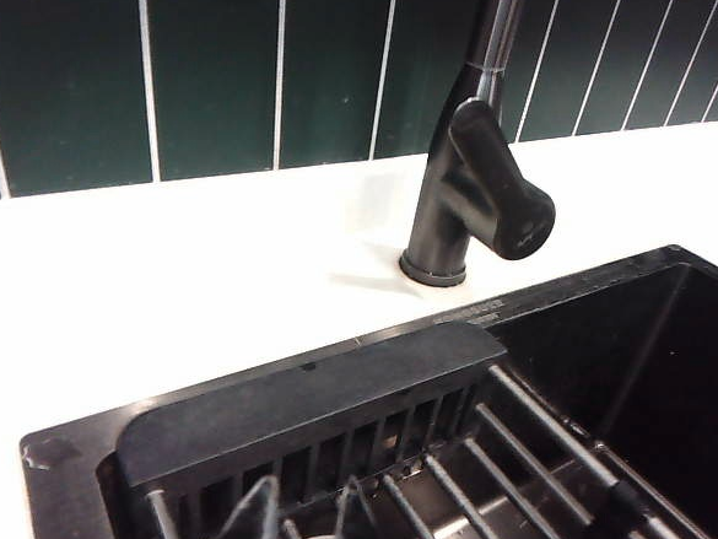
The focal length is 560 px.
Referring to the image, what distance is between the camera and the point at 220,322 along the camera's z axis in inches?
12.70

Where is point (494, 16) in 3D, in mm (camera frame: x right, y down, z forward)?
(73, -137, 304)

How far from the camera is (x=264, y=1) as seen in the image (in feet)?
1.050

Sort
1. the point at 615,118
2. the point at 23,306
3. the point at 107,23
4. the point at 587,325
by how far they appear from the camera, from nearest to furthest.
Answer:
the point at 107,23 → the point at 23,306 → the point at 587,325 → the point at 615,118

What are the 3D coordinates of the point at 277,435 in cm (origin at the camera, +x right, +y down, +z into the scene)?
(-3.7, 7.6, 25.4)

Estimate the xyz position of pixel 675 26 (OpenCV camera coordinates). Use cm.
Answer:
(30.0, -23.0, 53.0)

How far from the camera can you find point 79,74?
0.290 meters

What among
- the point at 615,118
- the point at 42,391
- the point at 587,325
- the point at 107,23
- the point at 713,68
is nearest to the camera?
the point at 42,391

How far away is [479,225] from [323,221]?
0.127 metres

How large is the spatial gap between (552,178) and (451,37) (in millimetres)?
192

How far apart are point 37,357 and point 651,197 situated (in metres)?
0.566

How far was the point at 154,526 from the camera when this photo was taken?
0.718ft

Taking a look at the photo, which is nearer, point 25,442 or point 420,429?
point 25,442

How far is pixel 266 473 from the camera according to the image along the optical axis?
10.46 inches

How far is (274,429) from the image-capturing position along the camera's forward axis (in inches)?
10.02

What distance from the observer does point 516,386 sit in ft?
1.025

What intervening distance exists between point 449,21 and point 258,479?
32.2 centimetres

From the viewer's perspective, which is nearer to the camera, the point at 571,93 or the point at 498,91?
the point at 498,91

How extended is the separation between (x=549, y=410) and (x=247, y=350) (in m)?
0.167

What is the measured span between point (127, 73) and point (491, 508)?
0.331 m

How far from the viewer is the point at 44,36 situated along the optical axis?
276 mm

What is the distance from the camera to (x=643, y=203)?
0.566 m

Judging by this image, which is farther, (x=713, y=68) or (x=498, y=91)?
(x=713, y=68)
